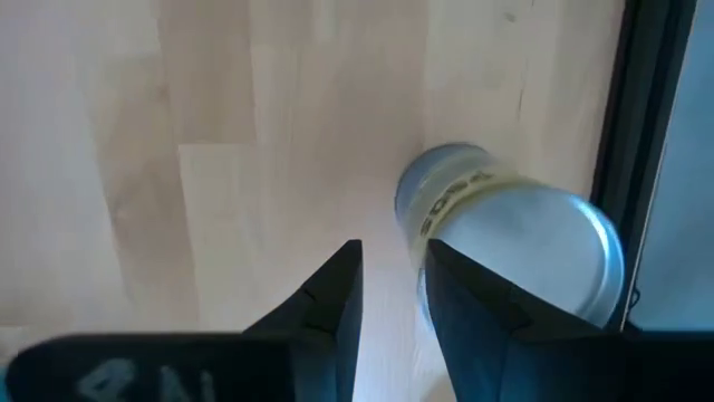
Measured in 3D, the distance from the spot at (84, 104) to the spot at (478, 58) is 21.9 cm.
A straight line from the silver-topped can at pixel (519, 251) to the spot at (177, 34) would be 19.6 cm long.
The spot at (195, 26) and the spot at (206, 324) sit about 18.1 cm from each other.
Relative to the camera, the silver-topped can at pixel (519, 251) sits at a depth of 12.5 cm.
